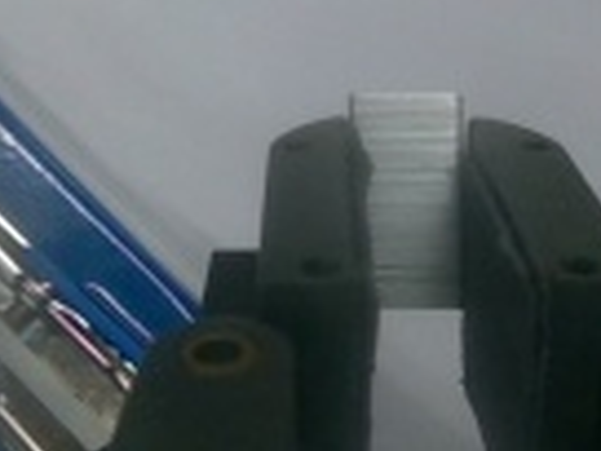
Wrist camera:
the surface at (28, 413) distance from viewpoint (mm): 138
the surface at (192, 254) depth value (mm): 178
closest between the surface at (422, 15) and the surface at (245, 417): surface at (245, 417)
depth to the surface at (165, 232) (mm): 180
